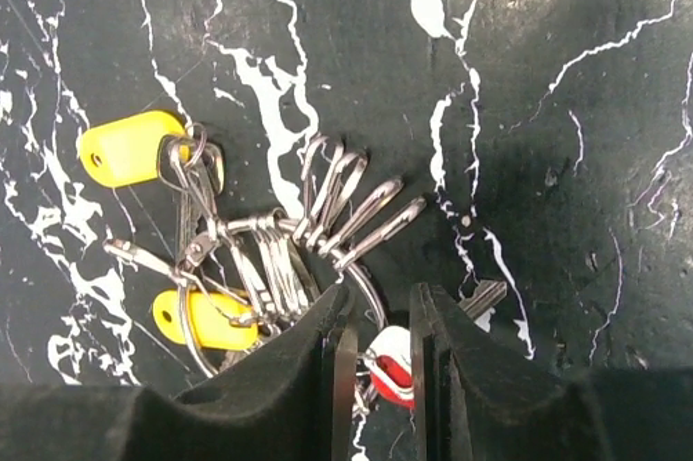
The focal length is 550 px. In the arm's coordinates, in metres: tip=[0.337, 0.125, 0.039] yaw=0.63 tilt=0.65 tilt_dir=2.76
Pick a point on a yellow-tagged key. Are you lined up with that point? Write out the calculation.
Yellow-tagged key: pixel (120, 148)
Where the gripper would land, going straight down: (398, 249)
Offset right in the image ≈ -0.102 m
Offset up in the image ≈ 0.025 m
Image right, in the arm's axes = (cos(yaw), sin(yaw)) = (cos(0.63), sin(0.63)) = (0.808, 0.589)
Image up, in the arm's axes = (-sin(yaw), cos(yaw)) = (-0.589, 0.808)
Move = offset right × image right + offset up × image up = -0.102 × (0.808, 0.589) + 0.025 × (-0.589, 0.808) = (-0.097, -0.040) m
New position = tip + move = (0.337, 0.125) + (-0.097, -0.040) = (0.240, 0.085) m
Distance to move = √((-0.097)² + (-0.040)²) = 0.105 m
Lined up (within 0.02 m)? 0.105 ≥ 0.02, so no
